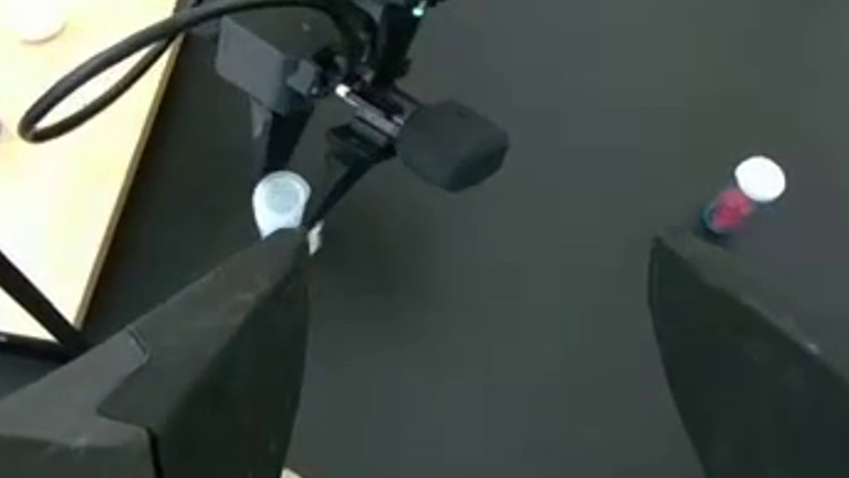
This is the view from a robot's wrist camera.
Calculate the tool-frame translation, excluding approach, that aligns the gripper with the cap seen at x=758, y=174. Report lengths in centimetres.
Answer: To line the gripper up with the cap seen at x=758, y=174 in its own frame, it should move 19cm to the right and 13cm down.
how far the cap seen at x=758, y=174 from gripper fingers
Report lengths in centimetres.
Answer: The gap from the gripper tips to the cap seen at x=758, y=174 is around 41cm.
